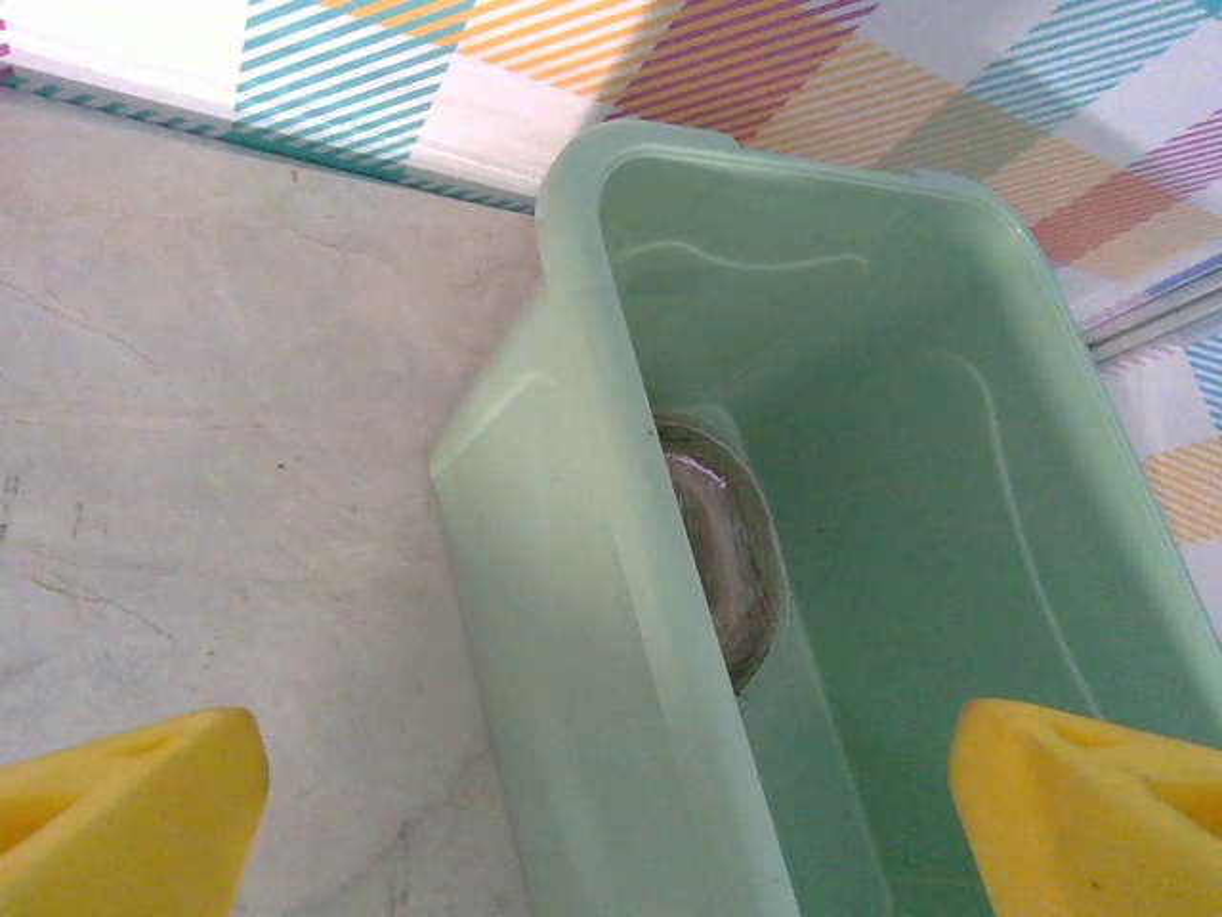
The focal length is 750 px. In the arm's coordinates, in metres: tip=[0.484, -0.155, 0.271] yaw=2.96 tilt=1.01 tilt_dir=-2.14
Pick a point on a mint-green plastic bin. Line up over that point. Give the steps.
Mint-green plastic bin: pixel (867, 329)
Going straight down, the gripper lands at: (274, 794)
Gap right in the picture ≈ 0.222 m
Gap up in the picture ≈ 0.210 m
Picture right, in the arm's axes = (cos(yaw), sin(yaw)) = (cos(2.96), sin(2.96)) = (-0.984, 0.181)
Picture up, in the arm's axes = (-sin(yaw), cos(yaw)) = (-0.181, -0.984)
Move = gap right * picture right + gap up * picture up = 0.222 * (-0.984, 0.181) + 0.210 * (-0.181, -0.984) = (-0.256, -0.166) m
Goal = tip + move = (0.484, -0.155) + (-0.256, -0.166) = (0.228, -0.321) m
Distance to move = sqrt((-0.256)^2 + (-0.166)^2) = 0.305 m
Already lined up (within 0.02 m)? 0.305 >= 0.02, so no
